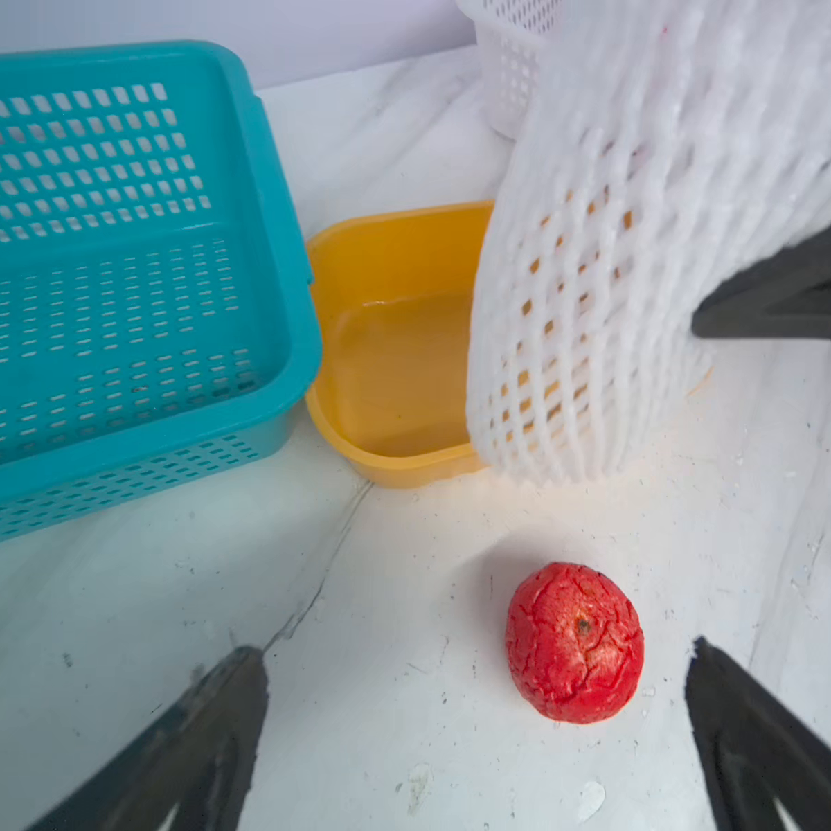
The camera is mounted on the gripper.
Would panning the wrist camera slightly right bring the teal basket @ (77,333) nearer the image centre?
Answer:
No
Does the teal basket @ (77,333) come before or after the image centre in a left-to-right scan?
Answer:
Before
